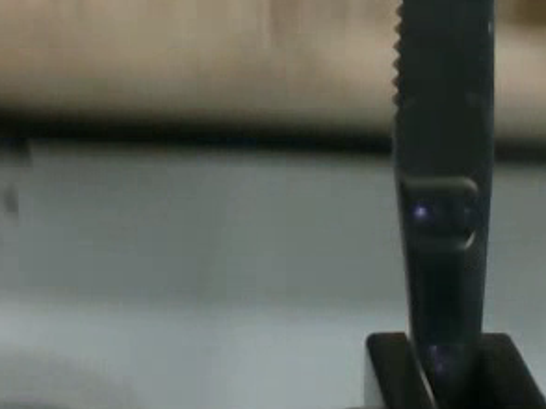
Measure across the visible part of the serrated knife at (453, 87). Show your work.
True size: about 1.4 cm
Edges: (396, 87), (493, 87)
Size in the image = 493 - 396 = 97 px
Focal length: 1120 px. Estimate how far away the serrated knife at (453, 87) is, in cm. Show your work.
Depth = focal length * true size / size in the image = 1120 * 1.4 / 97 = 16.2 cm
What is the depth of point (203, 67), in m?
0.272
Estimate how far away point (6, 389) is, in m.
0.354
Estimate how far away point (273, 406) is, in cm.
35.7
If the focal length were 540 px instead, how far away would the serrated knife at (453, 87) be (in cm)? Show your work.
Depth = focal length * true size / size in the image = 540 * 1.4 / 97 = 7.8 cm
